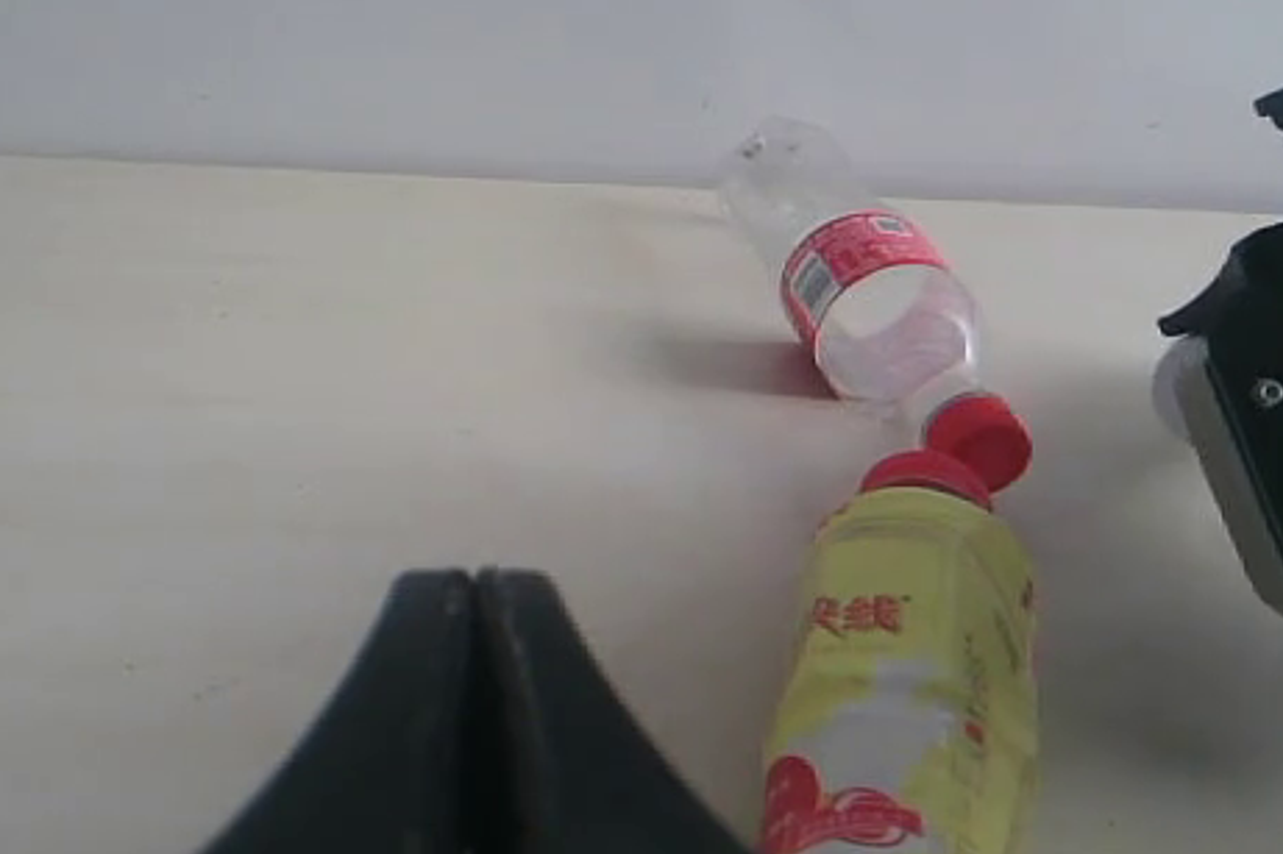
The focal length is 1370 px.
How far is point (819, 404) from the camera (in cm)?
53.9
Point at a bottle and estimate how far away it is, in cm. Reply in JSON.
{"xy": [905, 724], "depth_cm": 31.1}
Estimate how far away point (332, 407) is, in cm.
50.4
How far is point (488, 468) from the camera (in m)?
0.481
